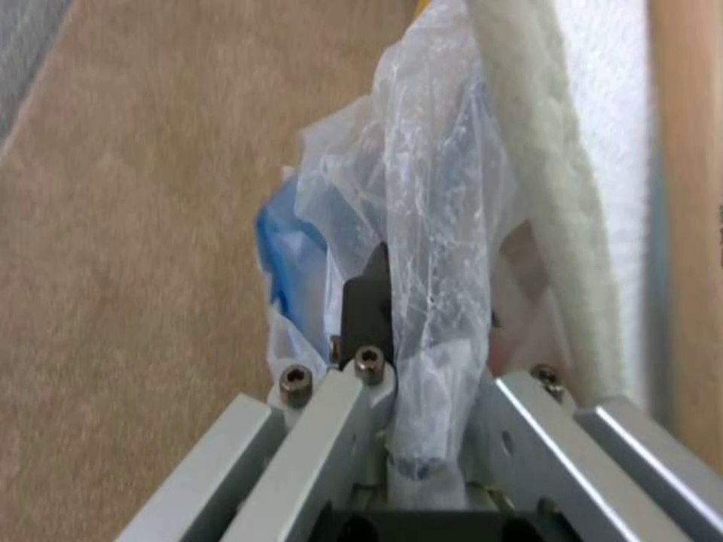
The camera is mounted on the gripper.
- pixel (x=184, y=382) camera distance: 44.8 centimeters
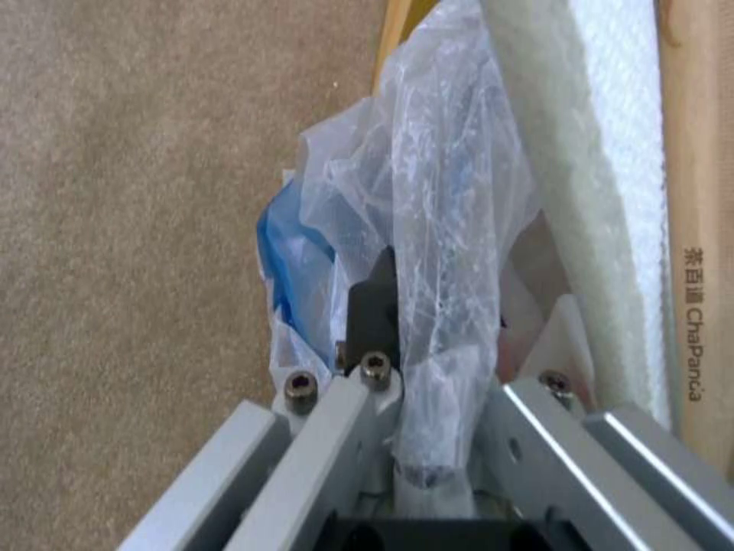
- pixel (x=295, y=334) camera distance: 15.1 centimeters
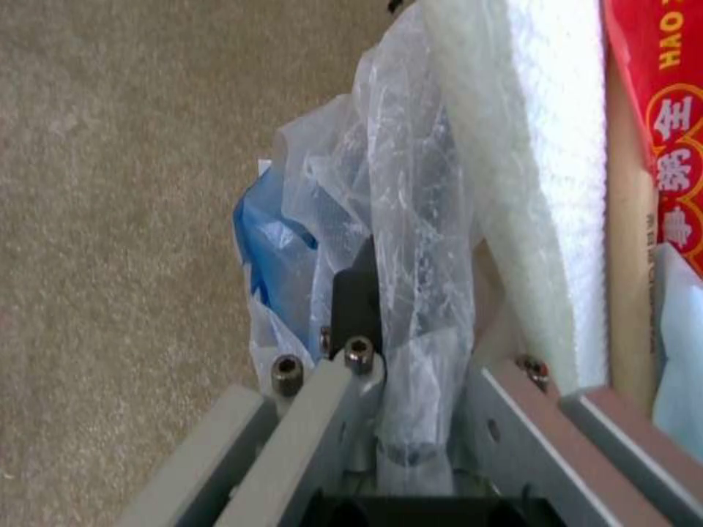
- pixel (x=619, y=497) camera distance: 6.1 centimeters
